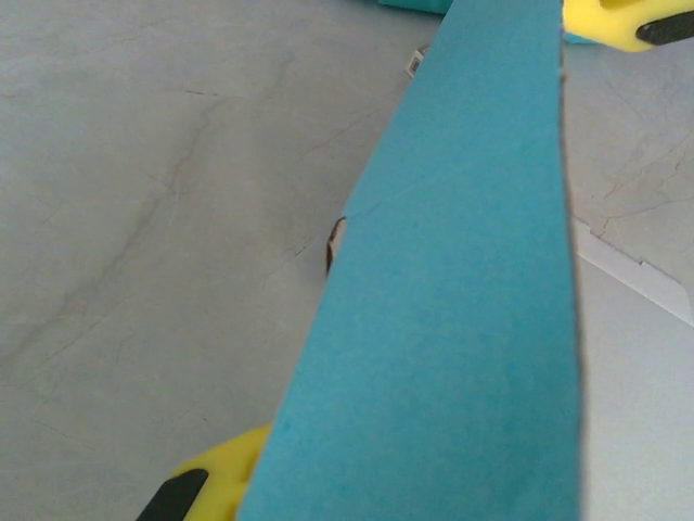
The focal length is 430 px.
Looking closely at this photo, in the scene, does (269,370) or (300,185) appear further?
(300,185)

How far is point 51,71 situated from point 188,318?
0.162m

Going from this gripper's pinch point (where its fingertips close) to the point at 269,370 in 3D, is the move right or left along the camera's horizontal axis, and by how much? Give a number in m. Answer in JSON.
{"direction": "left", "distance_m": 0.033}

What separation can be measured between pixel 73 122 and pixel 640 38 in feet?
0.802

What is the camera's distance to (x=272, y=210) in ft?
0.745

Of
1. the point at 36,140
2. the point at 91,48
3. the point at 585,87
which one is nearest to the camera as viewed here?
the point at 36,140

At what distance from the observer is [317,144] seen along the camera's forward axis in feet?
0.823

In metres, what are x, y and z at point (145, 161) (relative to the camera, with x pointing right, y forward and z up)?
(-0.102, 0.222, 0.053)

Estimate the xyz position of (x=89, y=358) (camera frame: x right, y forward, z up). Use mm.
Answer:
(-107, 179, -41)

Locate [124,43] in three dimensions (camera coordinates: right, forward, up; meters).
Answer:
(-0.128, 0.249, 0.129)

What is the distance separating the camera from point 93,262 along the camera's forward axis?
0.195 meters

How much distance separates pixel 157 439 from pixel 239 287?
74 millimetres

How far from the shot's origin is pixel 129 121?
0.752ft

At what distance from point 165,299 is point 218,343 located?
0.106 feet

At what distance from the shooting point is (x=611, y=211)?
0.284m

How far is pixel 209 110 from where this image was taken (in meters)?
0.244

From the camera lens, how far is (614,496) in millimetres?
206

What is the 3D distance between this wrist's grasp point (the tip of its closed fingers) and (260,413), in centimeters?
10.5

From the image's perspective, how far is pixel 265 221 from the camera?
0.733ft

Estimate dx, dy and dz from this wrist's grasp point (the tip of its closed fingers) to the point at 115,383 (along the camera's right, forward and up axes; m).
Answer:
(-0.096, 0.085, -0.016)

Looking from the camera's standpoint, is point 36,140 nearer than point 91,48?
Yes

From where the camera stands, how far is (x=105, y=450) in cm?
16.8

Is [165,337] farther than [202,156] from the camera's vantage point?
No

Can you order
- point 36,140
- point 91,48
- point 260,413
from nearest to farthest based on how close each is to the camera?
point 260,413 → point 36,140 → point 91,48

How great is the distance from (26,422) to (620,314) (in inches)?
11.97

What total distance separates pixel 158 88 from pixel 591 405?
295 millimetres

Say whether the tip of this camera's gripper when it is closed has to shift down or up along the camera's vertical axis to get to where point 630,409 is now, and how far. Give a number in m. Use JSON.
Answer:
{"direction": "down", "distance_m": 0.044}
